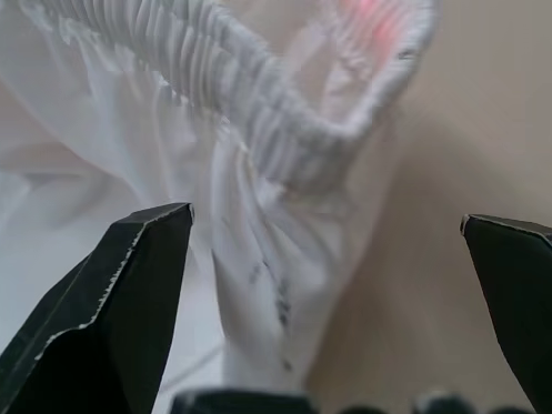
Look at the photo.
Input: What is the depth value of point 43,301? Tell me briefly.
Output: 6 centimetres from the camera.
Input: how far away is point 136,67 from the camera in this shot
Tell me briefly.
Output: Around 11 centimetres.
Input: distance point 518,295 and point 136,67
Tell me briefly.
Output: Approximately 10 centimetres.
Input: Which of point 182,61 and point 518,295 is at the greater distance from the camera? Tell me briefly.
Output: That would be point 182,61.
